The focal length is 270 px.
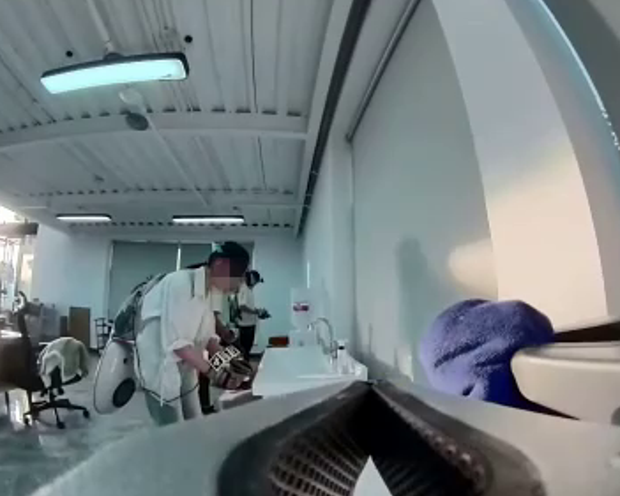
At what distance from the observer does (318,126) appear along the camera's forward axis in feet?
7.857

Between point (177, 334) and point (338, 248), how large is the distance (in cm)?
125.0

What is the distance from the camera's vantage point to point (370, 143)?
1.750m

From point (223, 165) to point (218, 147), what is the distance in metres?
0.382

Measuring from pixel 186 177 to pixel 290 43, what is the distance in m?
2.402

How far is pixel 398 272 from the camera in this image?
3.940ft

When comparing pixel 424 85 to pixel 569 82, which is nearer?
pixel 569 82

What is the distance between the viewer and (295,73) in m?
2.020

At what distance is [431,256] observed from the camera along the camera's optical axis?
2.992 feet

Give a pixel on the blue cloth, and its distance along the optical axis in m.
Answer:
(486, 348), 0.115 m

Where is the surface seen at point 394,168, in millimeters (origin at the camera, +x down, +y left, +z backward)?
(-422, -432, -1311)

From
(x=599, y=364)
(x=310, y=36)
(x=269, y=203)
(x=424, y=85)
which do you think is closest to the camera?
(x=599, y=364)

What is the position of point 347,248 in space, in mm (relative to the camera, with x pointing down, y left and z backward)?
(-1, -282, -2032)

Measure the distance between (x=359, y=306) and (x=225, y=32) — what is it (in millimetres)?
2180

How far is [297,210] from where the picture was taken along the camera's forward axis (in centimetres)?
429.6

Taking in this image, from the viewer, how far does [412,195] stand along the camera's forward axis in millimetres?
1095

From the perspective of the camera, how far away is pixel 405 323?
3.570 ft

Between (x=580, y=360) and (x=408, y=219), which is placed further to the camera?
(x=408, y=219)
